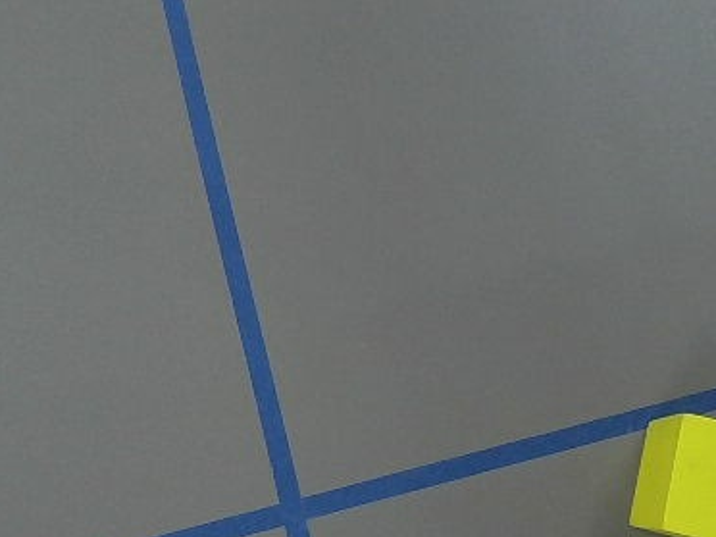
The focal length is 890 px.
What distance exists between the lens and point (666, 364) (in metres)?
0.409

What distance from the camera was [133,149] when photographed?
0.441 m

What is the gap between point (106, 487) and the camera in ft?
1.329

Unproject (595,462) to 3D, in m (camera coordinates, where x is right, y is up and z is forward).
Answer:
(0.109, -0.089, 0.399)

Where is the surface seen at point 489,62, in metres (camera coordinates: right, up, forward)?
(0.065, 0.101, 0.446)

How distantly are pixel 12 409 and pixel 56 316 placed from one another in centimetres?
4.6

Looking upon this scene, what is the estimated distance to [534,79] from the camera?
0.443m

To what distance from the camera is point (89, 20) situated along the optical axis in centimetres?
45.7

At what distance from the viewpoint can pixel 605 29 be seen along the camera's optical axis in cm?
44.8

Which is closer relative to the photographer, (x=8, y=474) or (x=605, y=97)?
(x=8, y=474)

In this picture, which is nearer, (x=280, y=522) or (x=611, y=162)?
(x=280, y=522)

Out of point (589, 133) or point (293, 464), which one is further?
point (589, 133)

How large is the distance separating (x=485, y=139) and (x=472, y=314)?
8.7cm

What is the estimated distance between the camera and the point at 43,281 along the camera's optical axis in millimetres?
428

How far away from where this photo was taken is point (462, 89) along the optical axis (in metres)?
0.443

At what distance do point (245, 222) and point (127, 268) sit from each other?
58mm

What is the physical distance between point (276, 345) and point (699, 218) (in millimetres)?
212

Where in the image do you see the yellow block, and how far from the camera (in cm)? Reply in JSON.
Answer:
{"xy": [715, 485], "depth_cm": 34.8}
